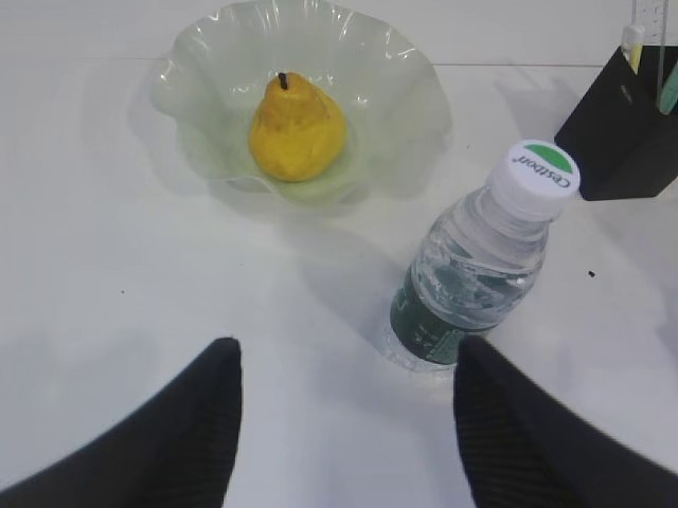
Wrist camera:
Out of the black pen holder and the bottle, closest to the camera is the bottle.
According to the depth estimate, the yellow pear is 0.36 metres from the camera.
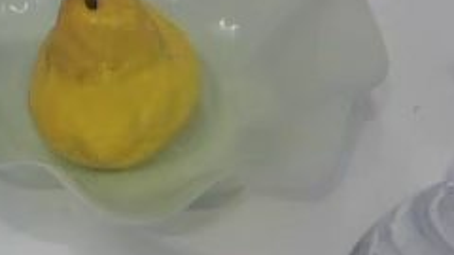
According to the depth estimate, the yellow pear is 0.36 metres from the camera.
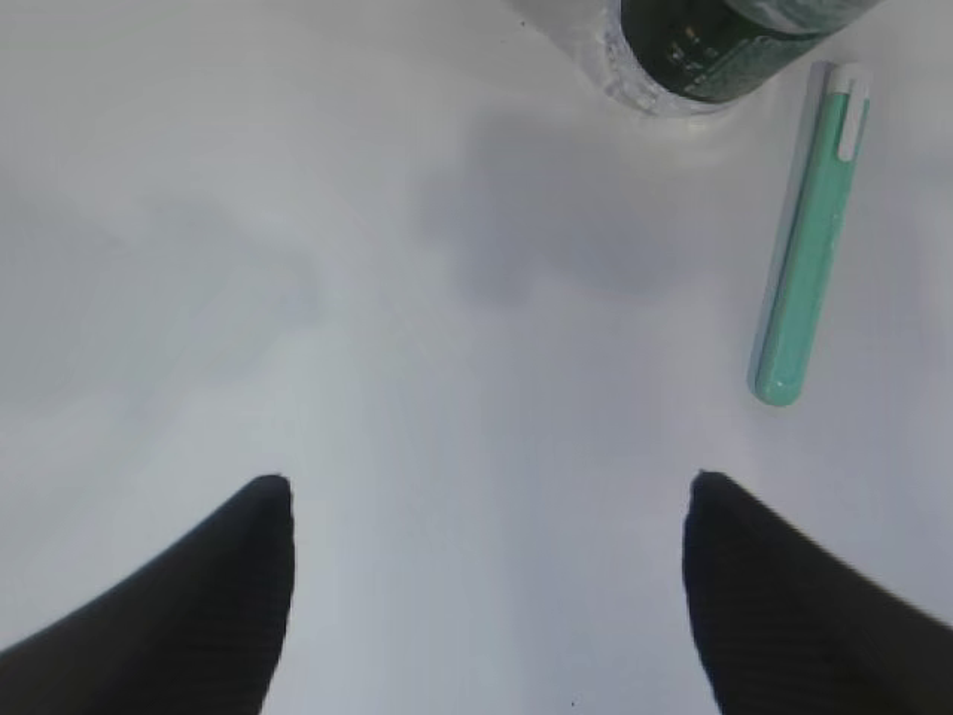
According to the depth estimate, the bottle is 0.22 metres from the camera.
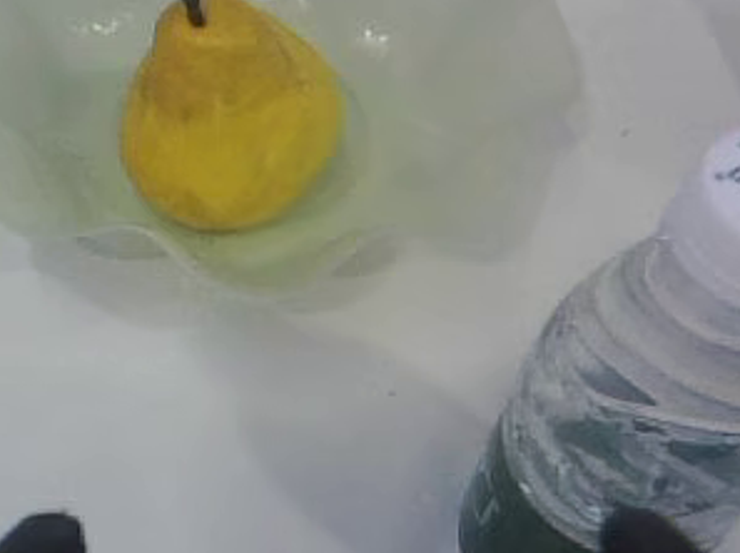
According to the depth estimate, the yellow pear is 0.37 metres from the camera.
